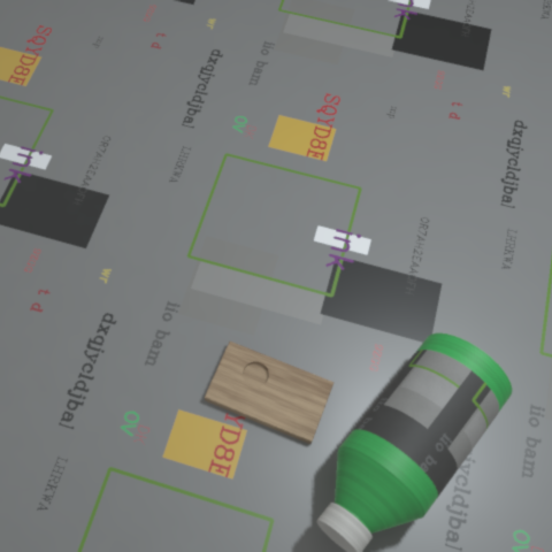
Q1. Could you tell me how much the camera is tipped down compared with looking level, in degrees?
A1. 64 deg

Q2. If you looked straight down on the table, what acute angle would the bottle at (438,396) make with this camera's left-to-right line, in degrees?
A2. 51 deg

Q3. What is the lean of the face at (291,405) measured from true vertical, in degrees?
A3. 90 deg

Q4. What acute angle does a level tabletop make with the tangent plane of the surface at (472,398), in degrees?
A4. 22 deg

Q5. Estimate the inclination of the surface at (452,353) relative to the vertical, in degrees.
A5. 66 deg

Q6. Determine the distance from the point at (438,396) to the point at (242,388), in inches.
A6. 5 inches

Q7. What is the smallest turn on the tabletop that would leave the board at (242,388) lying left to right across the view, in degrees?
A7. 21 deg

